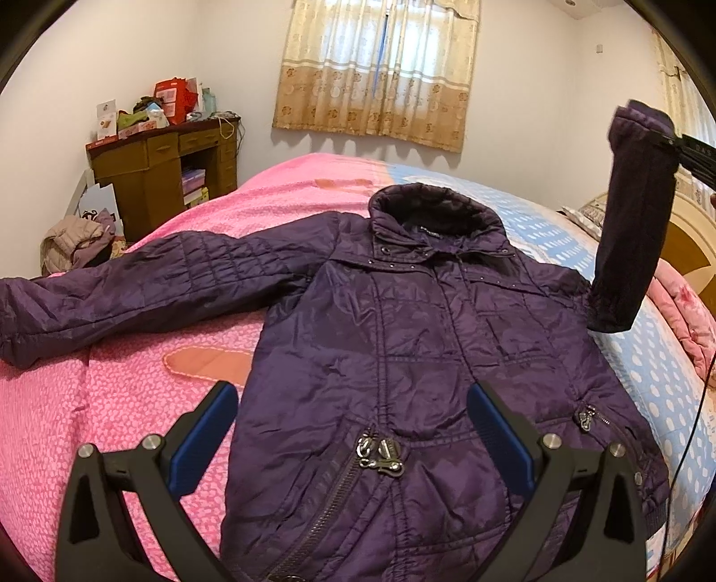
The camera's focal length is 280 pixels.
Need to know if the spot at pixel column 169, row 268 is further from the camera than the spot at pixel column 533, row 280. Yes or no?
no

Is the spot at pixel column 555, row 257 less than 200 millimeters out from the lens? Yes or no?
no

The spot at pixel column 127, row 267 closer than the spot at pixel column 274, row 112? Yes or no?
yes

